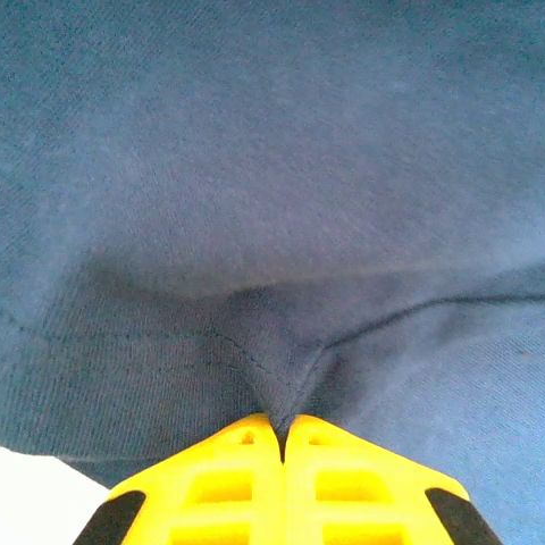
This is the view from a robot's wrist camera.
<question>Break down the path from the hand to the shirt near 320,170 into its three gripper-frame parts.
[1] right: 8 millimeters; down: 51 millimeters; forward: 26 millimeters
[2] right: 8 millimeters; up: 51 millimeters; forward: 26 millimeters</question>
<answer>[2]</answer>
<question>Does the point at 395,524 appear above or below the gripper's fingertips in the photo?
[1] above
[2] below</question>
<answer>[2]</answer>
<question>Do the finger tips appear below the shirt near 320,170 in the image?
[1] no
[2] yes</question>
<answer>[2]</answer>
